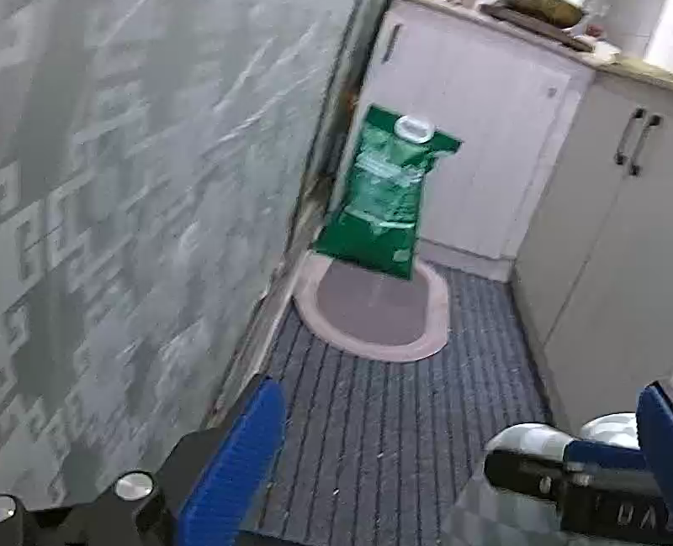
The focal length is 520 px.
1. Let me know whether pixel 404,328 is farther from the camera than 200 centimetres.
No.
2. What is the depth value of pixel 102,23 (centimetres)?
18.6 centimetres.
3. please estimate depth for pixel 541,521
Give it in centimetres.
31.4 centimetres.
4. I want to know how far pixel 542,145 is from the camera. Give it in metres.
1.320 metres.
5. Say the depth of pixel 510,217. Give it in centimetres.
143.8 centimetres.
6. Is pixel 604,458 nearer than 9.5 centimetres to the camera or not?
No.
